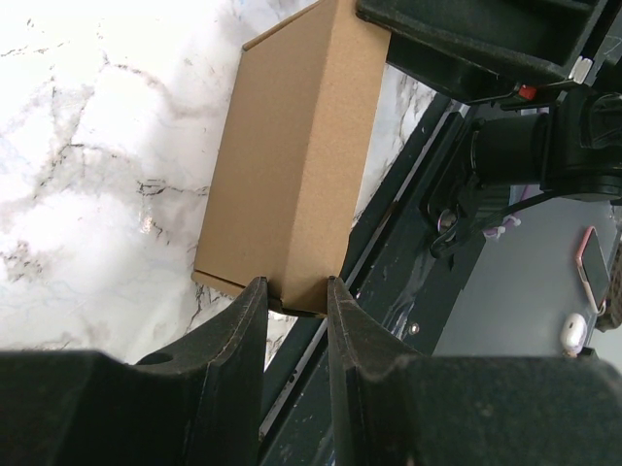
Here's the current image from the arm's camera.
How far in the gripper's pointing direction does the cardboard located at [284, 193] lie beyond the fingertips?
Roughly 0.026 m.
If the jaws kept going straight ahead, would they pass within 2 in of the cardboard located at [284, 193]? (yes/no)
Yes
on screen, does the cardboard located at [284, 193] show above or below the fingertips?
Above.
